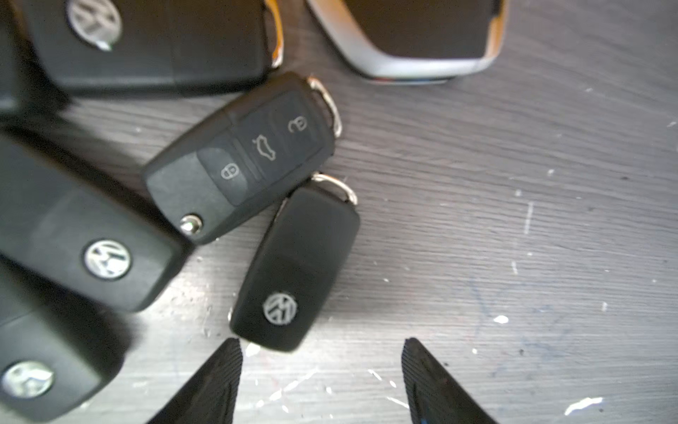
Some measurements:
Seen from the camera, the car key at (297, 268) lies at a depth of 0.09 m.
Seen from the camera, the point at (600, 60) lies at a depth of 0.11 m.
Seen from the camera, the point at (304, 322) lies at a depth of 0.09 m.
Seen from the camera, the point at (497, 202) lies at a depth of 0.12 m.
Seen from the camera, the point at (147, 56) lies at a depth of 0.07 m.
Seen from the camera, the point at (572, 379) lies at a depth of 0.15 m.
